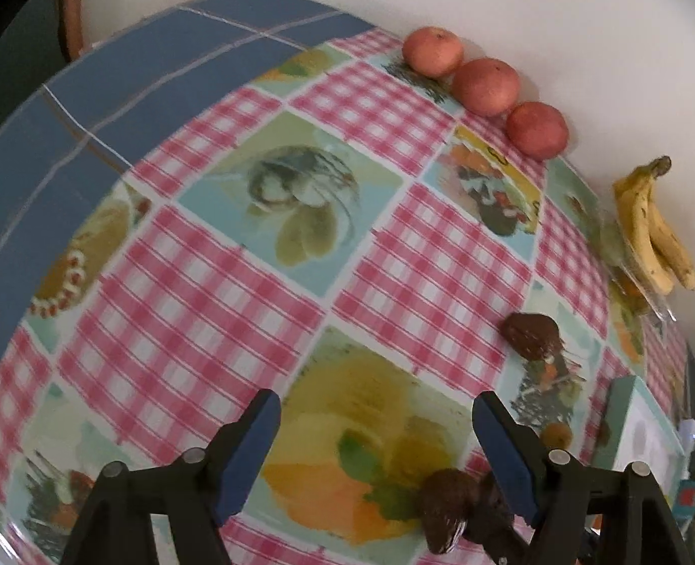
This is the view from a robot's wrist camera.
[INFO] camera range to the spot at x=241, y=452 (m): 0.068
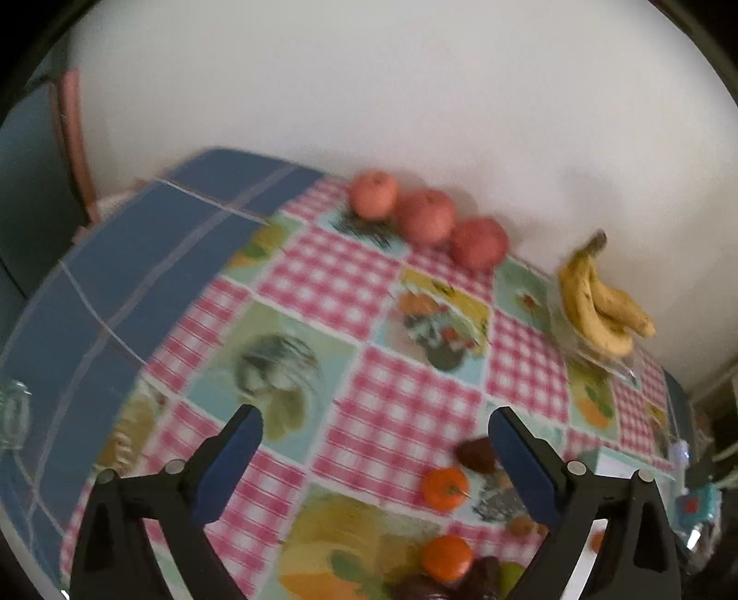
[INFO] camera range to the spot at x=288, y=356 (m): 0.239
